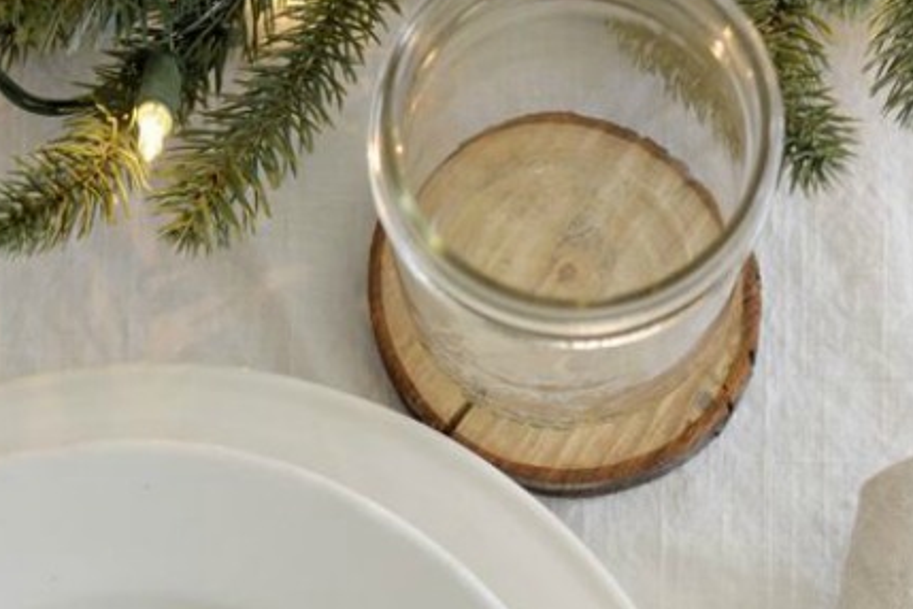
Quick check: the wood slice coaster wider than 7.7 inches?
no
distance from camera to the wood slice coaster? Reply in plain English.
The camera is separated from the wood slice coaster by 29.2 inches.
